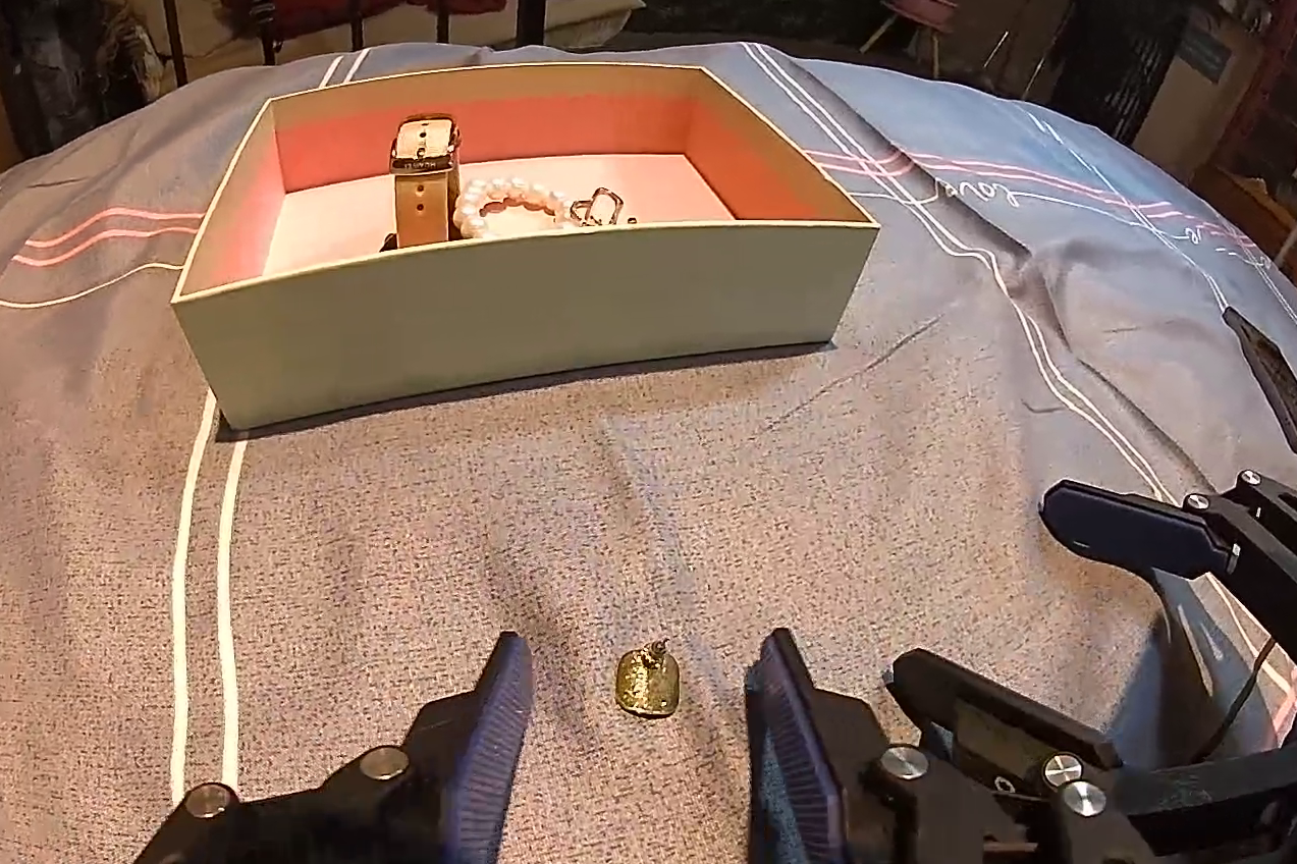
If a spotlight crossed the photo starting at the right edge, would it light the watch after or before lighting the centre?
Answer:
after
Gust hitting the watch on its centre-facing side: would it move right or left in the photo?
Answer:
left
